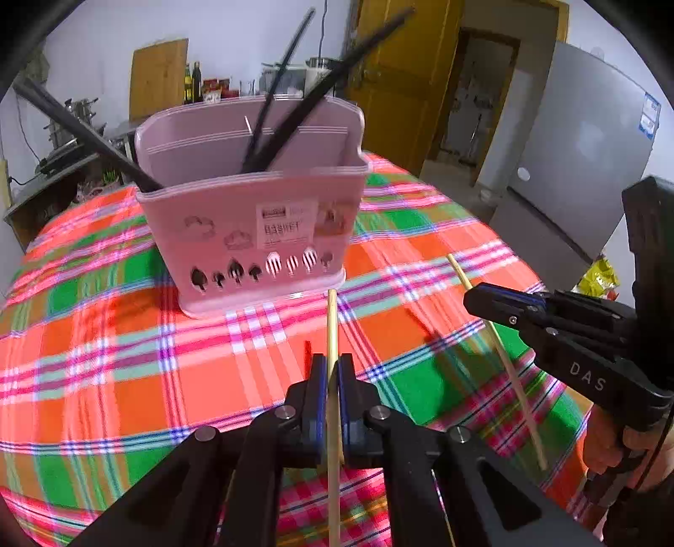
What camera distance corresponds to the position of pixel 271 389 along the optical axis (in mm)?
157

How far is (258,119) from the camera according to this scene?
0.13m

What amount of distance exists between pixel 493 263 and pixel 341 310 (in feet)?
0.69

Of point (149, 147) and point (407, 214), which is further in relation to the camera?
point (407, 214)

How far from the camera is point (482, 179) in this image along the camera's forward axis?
2.39 m

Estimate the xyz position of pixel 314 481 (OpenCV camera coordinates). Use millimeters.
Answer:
(-12, 109, 122)

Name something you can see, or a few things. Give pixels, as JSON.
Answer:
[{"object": "thin pale wooden chopstick", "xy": [332, 320]}]

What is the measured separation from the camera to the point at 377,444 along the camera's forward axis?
2.75 inches

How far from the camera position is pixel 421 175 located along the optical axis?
2.33 m

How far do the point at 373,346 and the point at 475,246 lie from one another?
0.21m

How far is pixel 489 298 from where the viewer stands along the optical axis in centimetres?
14.1

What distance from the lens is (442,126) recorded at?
257.2 cm

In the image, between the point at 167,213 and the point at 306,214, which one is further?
the point at 306,214

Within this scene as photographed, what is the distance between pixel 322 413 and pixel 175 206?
4.92 inches

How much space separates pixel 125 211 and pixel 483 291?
438mm

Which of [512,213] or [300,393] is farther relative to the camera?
[512,213]

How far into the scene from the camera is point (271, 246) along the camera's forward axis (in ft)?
0.55

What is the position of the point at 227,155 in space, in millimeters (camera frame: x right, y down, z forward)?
(-70, -91, 142)
